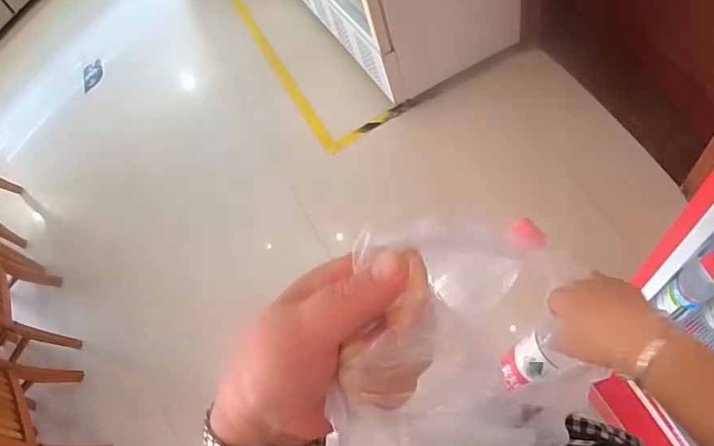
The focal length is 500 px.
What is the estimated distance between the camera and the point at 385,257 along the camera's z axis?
0.674 ft

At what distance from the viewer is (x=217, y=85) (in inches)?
88.80

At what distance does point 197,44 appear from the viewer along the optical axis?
8.208 feet

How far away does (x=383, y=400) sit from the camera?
229 mm

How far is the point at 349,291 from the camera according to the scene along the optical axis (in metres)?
0.20

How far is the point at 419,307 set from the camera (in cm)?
22.1

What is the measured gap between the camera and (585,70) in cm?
159.9

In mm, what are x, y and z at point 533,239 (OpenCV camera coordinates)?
(148, 12, 399)

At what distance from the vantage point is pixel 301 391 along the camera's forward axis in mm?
213

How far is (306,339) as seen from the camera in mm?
202
